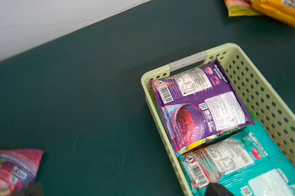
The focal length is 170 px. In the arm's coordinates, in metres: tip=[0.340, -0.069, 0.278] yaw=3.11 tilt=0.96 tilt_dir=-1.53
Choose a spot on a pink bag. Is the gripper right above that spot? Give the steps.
Pink bag: at (3, 172)
Spot straight below the gripper: (138, 192)
Error right in the image ≈ -0.265 m
Error up in the image ≈ 0.033 m
Image right, in the arm's axes = (cos(yaw), sin(yaw)) = (cos(3.11), sin(3.11)) = (-1.000, 0.032)
Image up, in the arm's axes = (-sin(yaw), cos(yaw)) = (-0.032, -1.000)
Move = error right × image right + error up × image up = -0.265 × (-1.000, 0.032) + 0.033 × (-0.032, -1.000) = (0.264, -0.041) m
Goal = tip + move = (0.340, -0.069) + (0.264, -0.041) = (0.604, -0.110) m
Length of the move = √(0.264² + (-0.041)²) = 0.267 m
Lined up (within 0.02 m)? 0.267 ≥ 0.02, so no
